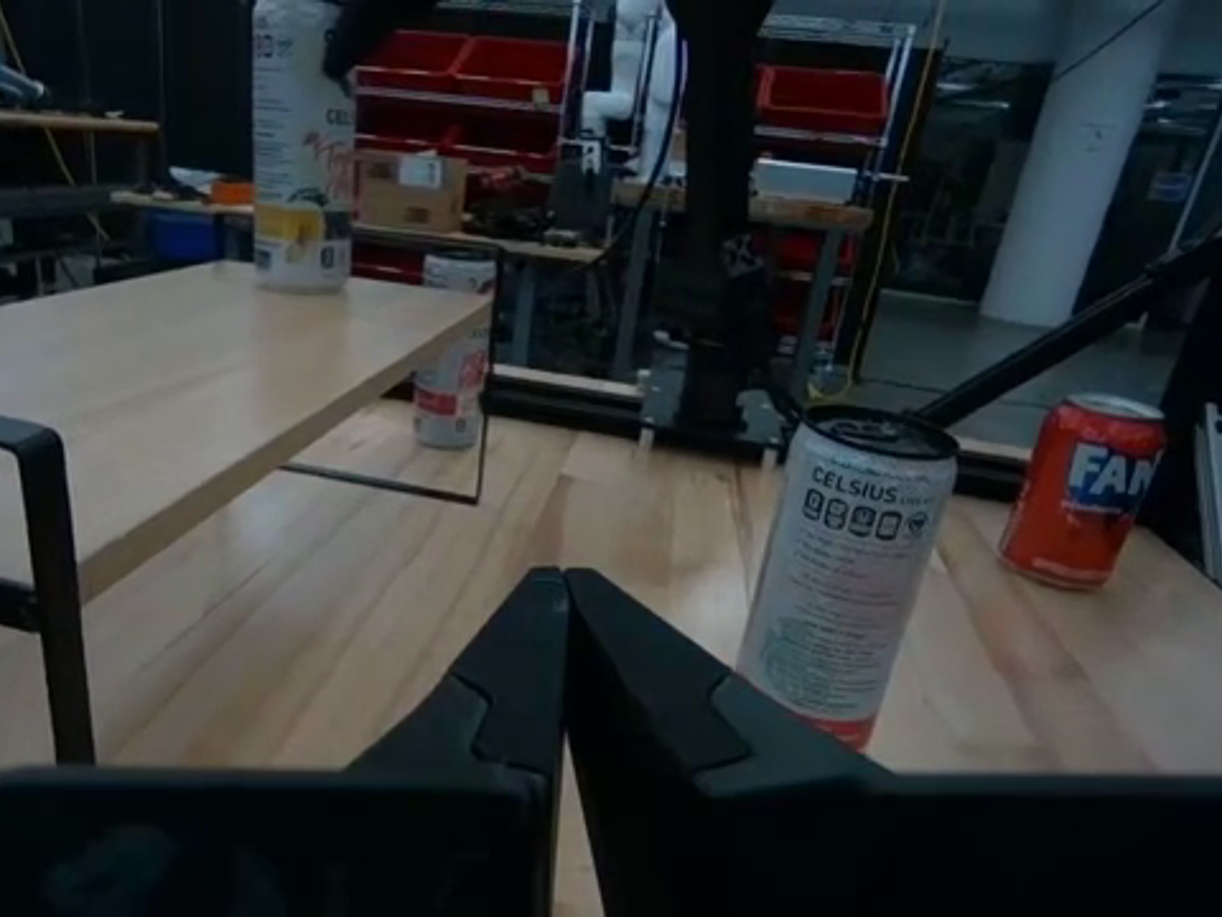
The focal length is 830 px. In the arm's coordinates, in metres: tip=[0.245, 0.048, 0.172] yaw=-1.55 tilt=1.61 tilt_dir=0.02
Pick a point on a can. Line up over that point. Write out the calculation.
Can: pixel (299, 138)
Where the gripper would land: below the picture
Gap right in the picture ≈ -0.128 m
Gap up in the picture ≈ 0.402 m
Picture right, in the arm's axes = (cos(yaw), sin(yaw)) = (cos(-1.55), sin(-1.55)) = (0.021, -1.000)
Picture up, in the arm's axes = (-sin(yaw), cos(yaw)) = (1.000, 0.021)
Move = gap right · picture right + gap up · picture up = -0.128 · (0.021, -1.000) + 0.402 · (1.000, 0.021) = (0.399, 0.136) m
Target = tip + move = (0.245, 0.048) + (0.399, 0.136) = (0.644, 0.184) m
Length of the move = √(0.399² + 0.136²) = 0.422 m
Lined up before the move (within 0.02 m)? 0.422 ≥ 0.02, so no
